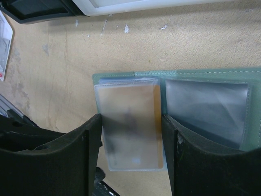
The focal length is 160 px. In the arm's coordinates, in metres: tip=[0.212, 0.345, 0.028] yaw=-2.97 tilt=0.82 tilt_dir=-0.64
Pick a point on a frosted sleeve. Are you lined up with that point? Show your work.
Frosted sleeve: pixel (126, 122)
Going straight down, the gripper lands at: (131, 117)
Gap right in the image ≈ 0.000 m
Gap up in the image ≈ -0.002 m
Image right, in the arm's axes = (cos(yaw), sin(yaw)) = (cos(-2.97), sin(-2.97)) = (-0.985, -0.171)
Image up, in the arm's axes = (-sin(yaw), cos(yaw)) = (0.171, -0.985)
Move = gap right · image right + gap up · image up = 0.000 · (-0.985, -0.171) + (-0.002) · (0.171, -0.985) = (0.000, 0.002) m
Goal = tip + move = (0.212, 0.345) + (0.000, 0.002) = (0.212, 0.347) m
Distance to move = √(0.000² + 0.002²) = 0.002 m
Lined up (within 0.02 m)? 0.002 < 0.02, so yes
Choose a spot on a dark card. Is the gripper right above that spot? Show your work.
Dark card: pixel (204, 110)
Going straight down, the gripper lands at: (131, 117)
Gap right in the image ≈ 0.058 m
Gap up in the image ≈ 0.016 m
Image right, in the arm's axes = (cos(yaw), sin(yaw)) = (cos(-2.97), sin(-2.97)) = (-0.985, -0.171)
Image up, in the arm's axes = (-sin(yaw), cos(yaw)) = (0.171, -0.985)
Move = gap right · image right + gap up · image up = 0.058 · (-0.985, -0.171) + 0.016 · (0.171, -0.985) = (-0.054, -0.026) m
Goal = tip + move = (0.212, 0.345) + (-0.054, -0.026) = (0.158, 0.319) m
Distance to move = √((-0.054)² + (-0.026)²) = 0.060 m
Lined up (within 0.02 m)? 0.060 ≥ 0.02, so no
